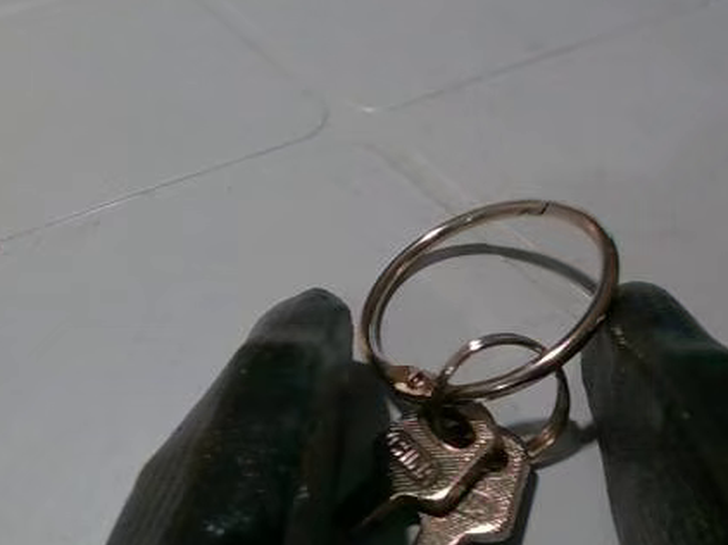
What distance is pixel (461,68) from the camera at? Use inches.
6.6 inches
How much extra depth does pixel (376,12) have over pixel (470,428)? Use inches.
3.7 inches
I need to know which is nearer the camera, pixel (514,9) or pixel (409,156).
Pixel (409,156)
Now find how far pixel (376,12) is from pixel (247,152). Use inches.
2.6 inches
